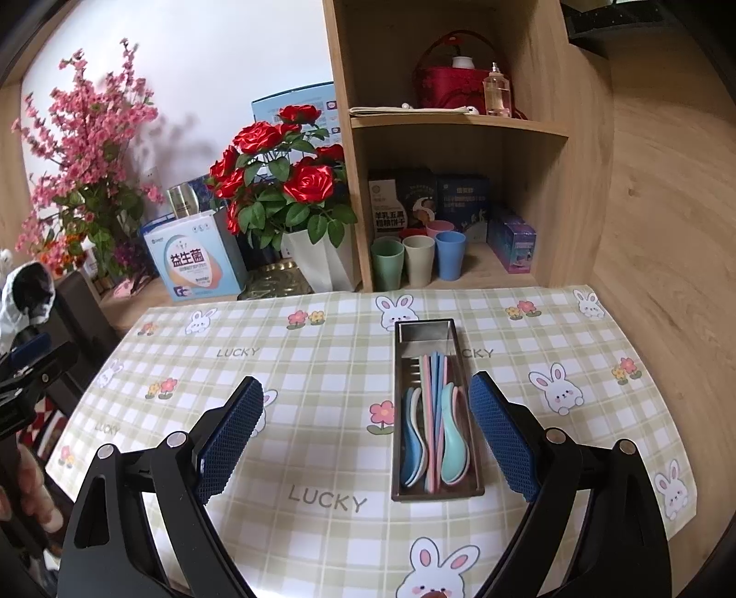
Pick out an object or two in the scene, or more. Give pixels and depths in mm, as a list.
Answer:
- table [322,451]: 328 mm
- metal tray [434,492]: 249 mm
- checked bunny tablecloth [295,382]: 430 mm
- shelf [459,122]: 377 mm

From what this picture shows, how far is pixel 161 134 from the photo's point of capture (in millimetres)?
693

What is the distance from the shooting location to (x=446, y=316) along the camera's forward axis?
51.7 cm

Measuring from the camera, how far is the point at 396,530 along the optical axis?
23.4cm

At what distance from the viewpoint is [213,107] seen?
0.656 m

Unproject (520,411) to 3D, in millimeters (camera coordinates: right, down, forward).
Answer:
(54, 36, 82)

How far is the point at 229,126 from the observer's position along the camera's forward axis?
70.1 centimetres

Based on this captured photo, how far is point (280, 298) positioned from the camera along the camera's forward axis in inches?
24.68

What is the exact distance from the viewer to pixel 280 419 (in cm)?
37.5

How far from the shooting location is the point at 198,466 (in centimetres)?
6.3

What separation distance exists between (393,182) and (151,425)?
0.733 metres

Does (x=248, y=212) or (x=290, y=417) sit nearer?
(x=290, y=417)

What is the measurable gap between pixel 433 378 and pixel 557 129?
0.501 meters

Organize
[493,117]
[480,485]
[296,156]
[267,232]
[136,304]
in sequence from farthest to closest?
[136,304] > [296,156] > [267,232] > [493,117] > [480,485]

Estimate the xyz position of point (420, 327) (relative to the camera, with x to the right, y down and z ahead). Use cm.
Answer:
(9.4, 3.6, 45.7)

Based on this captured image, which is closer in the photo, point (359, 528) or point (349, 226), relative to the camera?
point (359, 528)

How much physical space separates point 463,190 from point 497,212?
0.113m

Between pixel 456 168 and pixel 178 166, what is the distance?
94.5 centimetres
